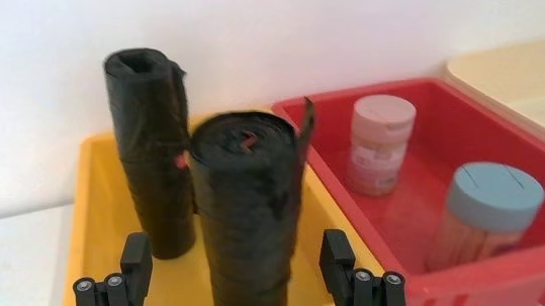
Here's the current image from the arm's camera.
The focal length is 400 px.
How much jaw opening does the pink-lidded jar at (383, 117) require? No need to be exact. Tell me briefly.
For the pink-lidded jar at (383, 117), the width is 49 millimetres.
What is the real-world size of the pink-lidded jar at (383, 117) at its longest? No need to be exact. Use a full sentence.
The estimated length of the pink-lidded jar at (383, 117) is 95 millimetres.
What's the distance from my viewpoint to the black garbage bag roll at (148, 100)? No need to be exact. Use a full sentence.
The black garbage bag roll at (148, 100) appears at a camera distance of 250 millimetres.
